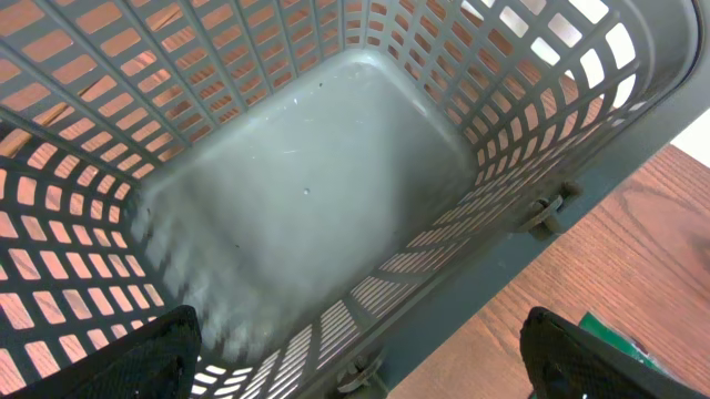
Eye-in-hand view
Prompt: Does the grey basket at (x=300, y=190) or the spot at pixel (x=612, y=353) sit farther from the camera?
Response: The grey basket at (x=300, y=190)

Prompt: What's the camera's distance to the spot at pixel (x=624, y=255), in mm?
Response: Roughly 426 millimeters

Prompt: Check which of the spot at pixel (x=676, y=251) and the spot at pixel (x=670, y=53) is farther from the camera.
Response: The spot at pixel (x=676, y=251)

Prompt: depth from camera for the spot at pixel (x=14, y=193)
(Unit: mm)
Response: Roughly 264 millimeters

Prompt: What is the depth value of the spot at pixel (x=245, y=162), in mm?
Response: Roughly 405 millimeters

